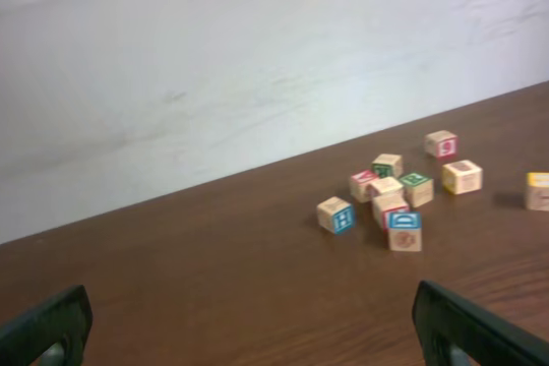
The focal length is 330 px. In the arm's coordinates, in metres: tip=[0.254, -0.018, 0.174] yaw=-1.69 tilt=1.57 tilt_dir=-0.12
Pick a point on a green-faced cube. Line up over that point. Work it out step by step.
Green-faced cube: pixel (419, 183)
Spot straight below the gripper: below the image
Offset right in the image ≈ 0.171 m
Offset up in the image ≈ 0.291 m
Image right, in the arm's axes = (cos(yaw), sin(yaw)) = (cos(-1.69), sin(-1.69)) = (-0.119, -0.993)
Image up, in the arm's axes = (-sin(yaw), cos(yaw)) = (0.993, -0.119)
Move = offset right * image right + offset up * image up = 0.171 * (-0.119, -0.993) + 0.291 * (0.993, -0.119) = (0.269, -0.204) m
New position = tip + move = (0.254, -0.018) + (0.269, -0.204) = (0.523, -0.222) m
Length of the move = sqrt(0.269^2 + (-0.204)^2) = 0.338 m
Lined up before moving (within 0.02 m)? 0.338 >= 0.02, so no
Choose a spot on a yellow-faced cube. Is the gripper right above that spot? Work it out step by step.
Yellow-faced cube: pixel (462, 172)
Spot straight below the gripper: below the image
Offset right in the image ≈ 0.223 m
Offset up in the image ≈ 0.295 m
Image right, in the arm's axes = (cos(yaw), sin(yaw)) = (cos(-1.69), sin(-1.69)) = (-0.119, -0.993)
Image up, in the arm's axes = (-sin(yaw), cos(yaw)) = (0.993, -0.119)
Move = offset right * image right + offset up * image up = 0.223 * (-0.119, -0.993) + 0.295 * (0.993, -0.119) = (0.266, -0.257) m
New position = tip + move = (0.254, -0.018) + (0.266, -0.257) = (0.520, -0.275) m
Length of the move = sqrt(0.266^2 + (-0.257)^2) = 0.370 m
Lined up (within 0.02 m)? 0.370 >= 0.02, so no
